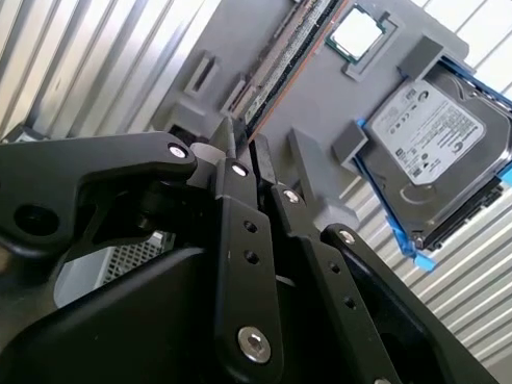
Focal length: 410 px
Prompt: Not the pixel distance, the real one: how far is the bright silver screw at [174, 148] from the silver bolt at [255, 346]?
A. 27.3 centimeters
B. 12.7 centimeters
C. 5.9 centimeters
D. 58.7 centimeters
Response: C

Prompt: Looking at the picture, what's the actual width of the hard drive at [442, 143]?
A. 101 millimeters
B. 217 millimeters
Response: A

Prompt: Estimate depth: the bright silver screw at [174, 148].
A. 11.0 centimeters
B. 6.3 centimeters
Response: A

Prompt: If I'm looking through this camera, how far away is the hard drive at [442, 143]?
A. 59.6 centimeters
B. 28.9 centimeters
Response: B

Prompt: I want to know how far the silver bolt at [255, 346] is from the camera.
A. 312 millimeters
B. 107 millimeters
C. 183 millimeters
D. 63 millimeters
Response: D

